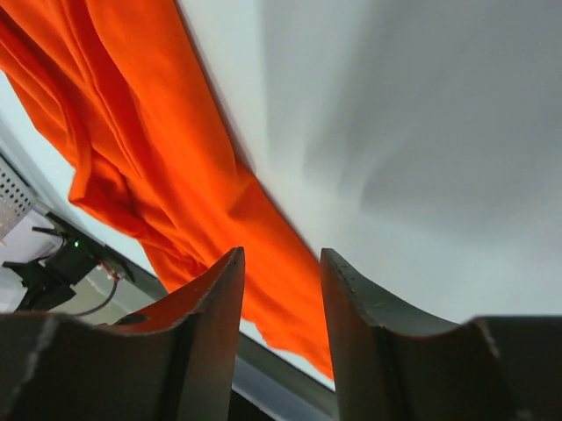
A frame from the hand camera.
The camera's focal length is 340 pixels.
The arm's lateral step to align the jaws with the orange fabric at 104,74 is 9.6 centimeters to the left.
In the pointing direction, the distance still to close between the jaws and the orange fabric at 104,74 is 9.4 centimeters.
